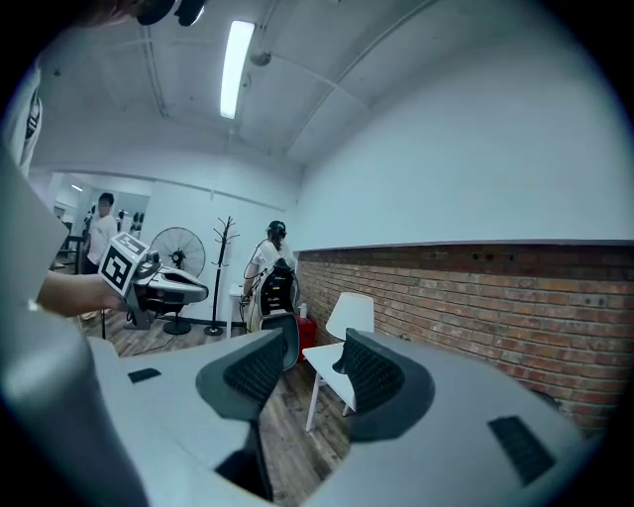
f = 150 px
Question: What's the as-the-crow-flies distance from the table seen at (322, 355) to the lamp shade seen at (356, 311) (m)? Return JSON.
Answer: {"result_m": 0.37}

Question: What's the distance to the table seen at (322, 355) from the camera position (m)? Return JSON.
Answer: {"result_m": 0.71}

Question: I'm trying to figure out if point (256, 188) or the lamp shade seen at (356, 311) is closer to the camera. Which? Return JSON.
Answer: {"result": "lamp shade seen at (356, 311)"}

Question: Seen from the camera, which is farther off, point (301, 324) or point (355, 238)? Return JSON.
Answer: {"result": "point (301, 324)"}

Question: What's the camera's distance to point (403, 332) (m)? Return JSON.
Answer: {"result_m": 0.83}

Question: Which lies at the greater depth: point (299, 153) or point (448, 202)? Return JSON.
Answer: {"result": "point (299, 153)"}

Question: Find the depth of point (187, 199). Answer in m. Return JSON.
Answer: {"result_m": 1.83}

Question: Checking: how far is point (355, 238) from point (299, 153) (m)? Return JSON.
Answer: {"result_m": 2.10}

